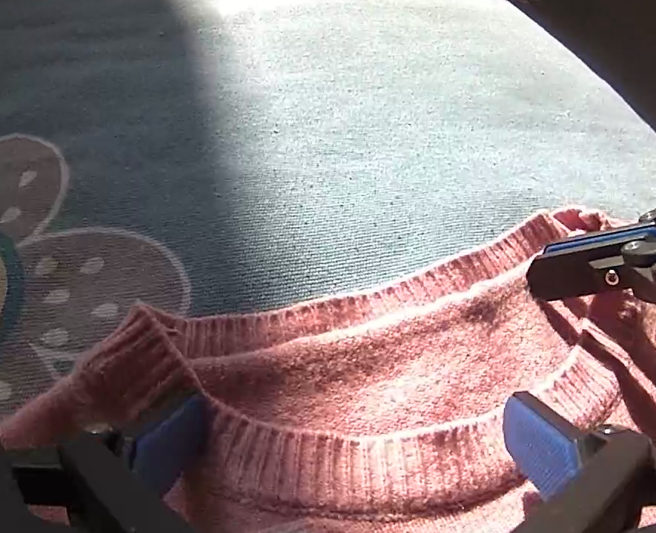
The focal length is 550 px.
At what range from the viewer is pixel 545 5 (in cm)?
43.4

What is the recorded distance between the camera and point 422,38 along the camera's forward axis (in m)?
0.33

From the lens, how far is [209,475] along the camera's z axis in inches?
5.71

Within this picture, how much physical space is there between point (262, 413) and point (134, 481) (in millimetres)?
80

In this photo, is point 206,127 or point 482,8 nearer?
point 206,127

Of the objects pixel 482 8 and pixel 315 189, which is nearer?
pixel 315 189

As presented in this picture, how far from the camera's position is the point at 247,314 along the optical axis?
184mm

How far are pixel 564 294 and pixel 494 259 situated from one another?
0.03 metres

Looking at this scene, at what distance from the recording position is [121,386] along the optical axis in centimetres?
14.9

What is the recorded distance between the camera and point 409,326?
18.7 cm

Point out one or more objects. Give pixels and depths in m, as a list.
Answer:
- pink knit sweater (362, 361): 0.177 m
- flower-print bedspread (362, 124): 0.259 m

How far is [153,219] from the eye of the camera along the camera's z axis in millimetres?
201

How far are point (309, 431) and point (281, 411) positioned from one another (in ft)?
0.04

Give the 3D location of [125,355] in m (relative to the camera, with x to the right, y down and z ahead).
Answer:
(-0.059, 0.026, 0.152)

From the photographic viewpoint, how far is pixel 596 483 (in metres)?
0.08

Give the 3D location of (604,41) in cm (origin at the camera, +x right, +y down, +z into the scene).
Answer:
(24.3, -20.0, 41.7)

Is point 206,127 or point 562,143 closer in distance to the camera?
point 206,127

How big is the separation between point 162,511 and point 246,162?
0.565ft
